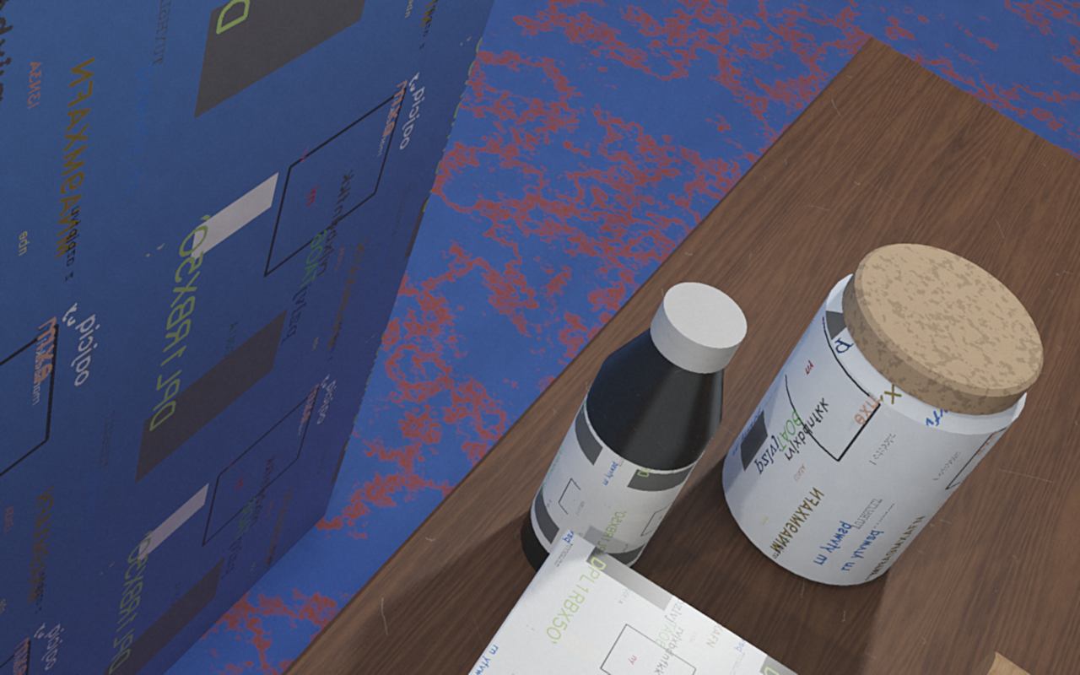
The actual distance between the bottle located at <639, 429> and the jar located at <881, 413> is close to 99 mm.
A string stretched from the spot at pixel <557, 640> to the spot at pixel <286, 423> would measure 824 mm.
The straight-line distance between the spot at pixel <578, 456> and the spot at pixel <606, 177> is 1651 mm.
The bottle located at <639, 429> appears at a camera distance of 486 mm.
